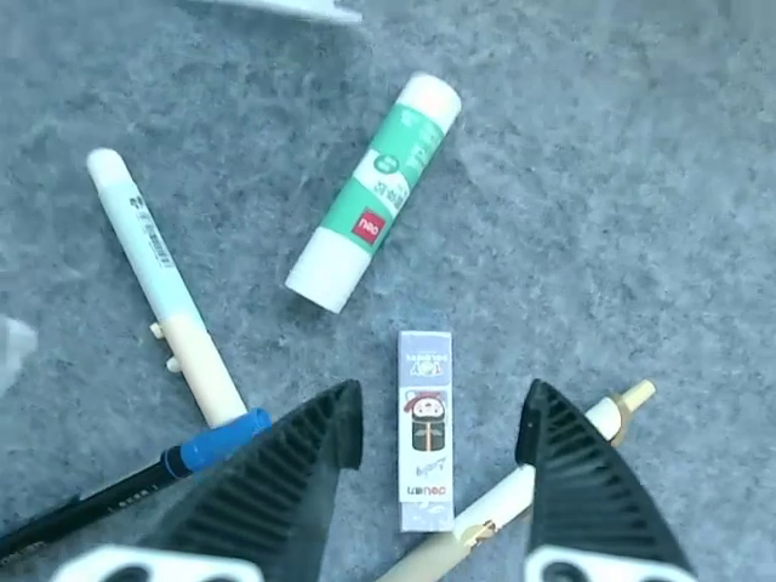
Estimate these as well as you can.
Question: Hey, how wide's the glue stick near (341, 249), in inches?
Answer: Roughly 0.7 inches.

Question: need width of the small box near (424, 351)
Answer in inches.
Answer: Roughly 0.6 inches.

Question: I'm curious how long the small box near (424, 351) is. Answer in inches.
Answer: Roughly 2.3 inches.

